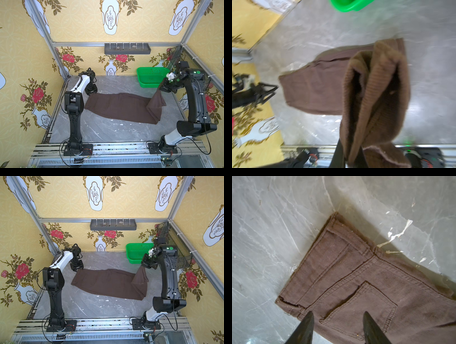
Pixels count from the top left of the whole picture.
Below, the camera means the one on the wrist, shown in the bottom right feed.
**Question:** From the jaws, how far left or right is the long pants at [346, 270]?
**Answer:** right: 17mm

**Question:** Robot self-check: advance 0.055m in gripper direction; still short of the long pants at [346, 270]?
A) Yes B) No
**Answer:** A

